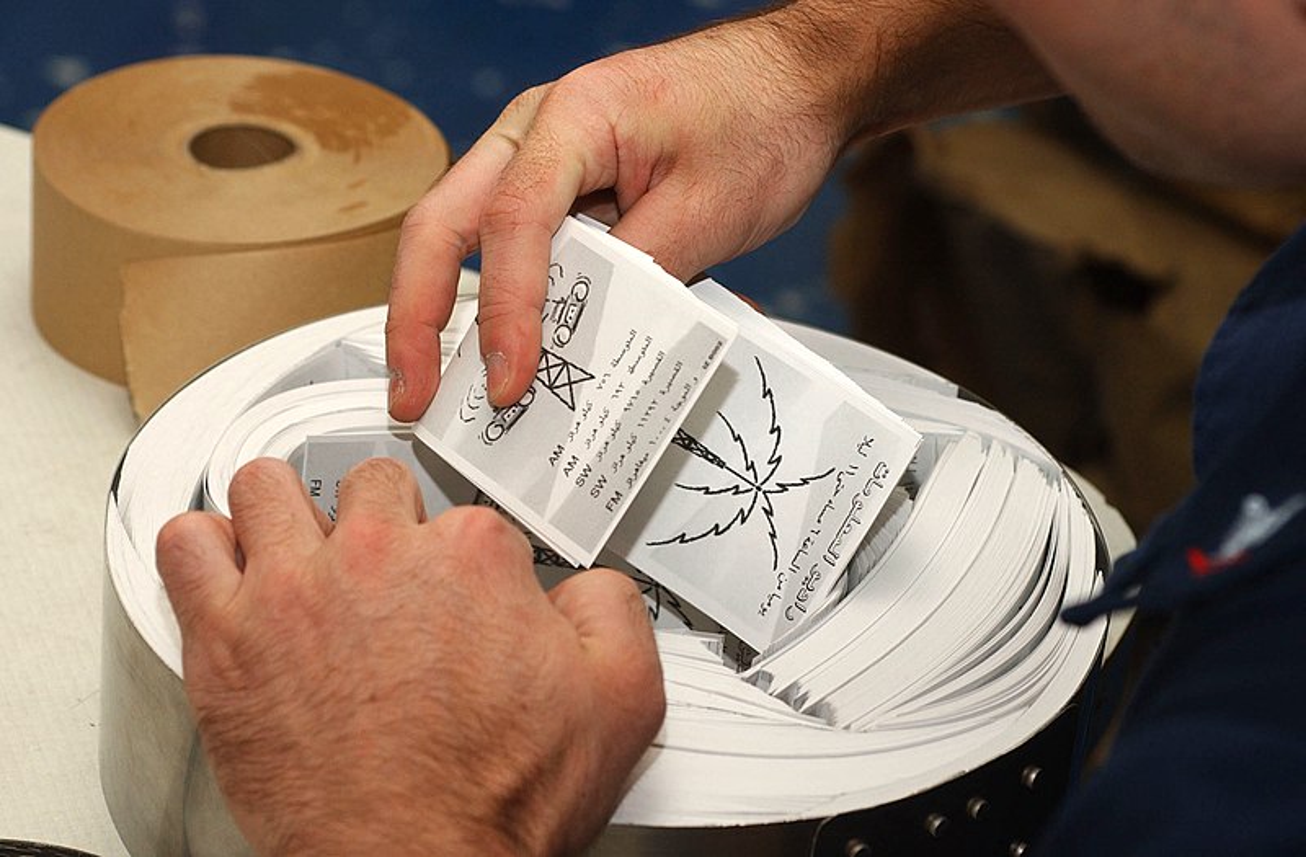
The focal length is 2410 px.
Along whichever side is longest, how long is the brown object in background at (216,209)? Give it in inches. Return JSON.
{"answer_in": 5.9}
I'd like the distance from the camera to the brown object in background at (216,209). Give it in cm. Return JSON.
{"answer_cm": 83.2}
